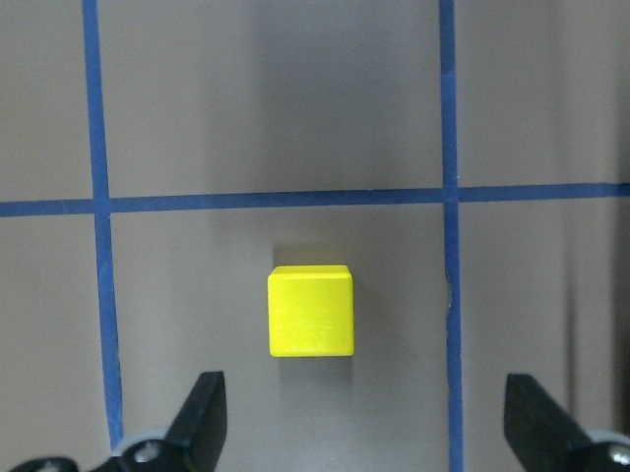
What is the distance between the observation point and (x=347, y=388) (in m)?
0.331

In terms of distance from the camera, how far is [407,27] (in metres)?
0.309

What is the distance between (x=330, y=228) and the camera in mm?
322

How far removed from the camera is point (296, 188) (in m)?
0.319

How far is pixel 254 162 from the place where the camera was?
1.044 feet

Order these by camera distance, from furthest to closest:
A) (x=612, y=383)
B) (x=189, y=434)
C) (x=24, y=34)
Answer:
(x=612, y=383) → (x=24, y=34) → (x=189, y=434)

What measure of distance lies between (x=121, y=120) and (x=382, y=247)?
200 millimetres

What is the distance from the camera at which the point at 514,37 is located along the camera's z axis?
31.0 centimetres

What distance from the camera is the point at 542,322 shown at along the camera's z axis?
1.073 feet

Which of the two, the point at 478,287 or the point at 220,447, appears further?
the point at 478,287

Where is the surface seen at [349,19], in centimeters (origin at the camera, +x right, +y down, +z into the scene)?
(1.8, -14.5, 30.9)

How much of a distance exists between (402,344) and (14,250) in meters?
0.281

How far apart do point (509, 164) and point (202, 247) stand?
221 mm

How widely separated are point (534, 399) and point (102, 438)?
0.322 metres

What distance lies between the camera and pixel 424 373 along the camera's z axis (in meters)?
0.330

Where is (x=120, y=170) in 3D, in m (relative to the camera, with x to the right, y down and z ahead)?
(-0.140, -0.044, 0.318)

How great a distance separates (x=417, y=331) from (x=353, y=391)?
0.208 feet

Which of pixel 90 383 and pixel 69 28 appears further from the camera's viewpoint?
pixel 90 383

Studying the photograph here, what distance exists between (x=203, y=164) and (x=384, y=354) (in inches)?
7.27

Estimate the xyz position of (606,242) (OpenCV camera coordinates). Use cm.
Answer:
(19.9, 0.5, 32.2)

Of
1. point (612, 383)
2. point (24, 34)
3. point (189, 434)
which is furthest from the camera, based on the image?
point (612, 383)

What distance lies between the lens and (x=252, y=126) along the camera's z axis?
0.316 metres

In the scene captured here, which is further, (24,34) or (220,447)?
(24,34)
